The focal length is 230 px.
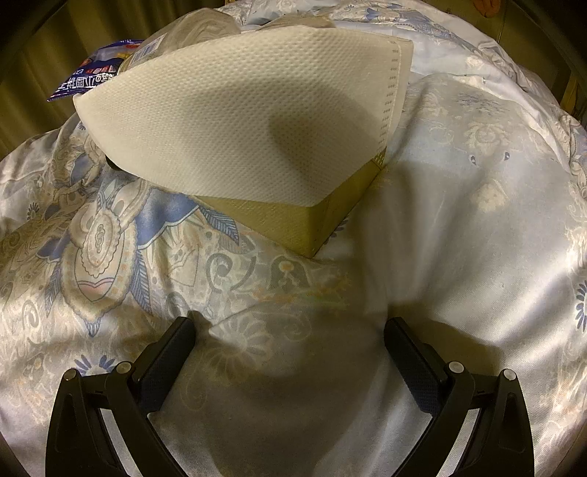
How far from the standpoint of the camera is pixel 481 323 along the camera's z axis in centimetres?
8.5

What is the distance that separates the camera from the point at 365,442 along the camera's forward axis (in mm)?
74

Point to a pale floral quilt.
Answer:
(459, 228)

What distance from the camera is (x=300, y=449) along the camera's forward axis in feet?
0.242
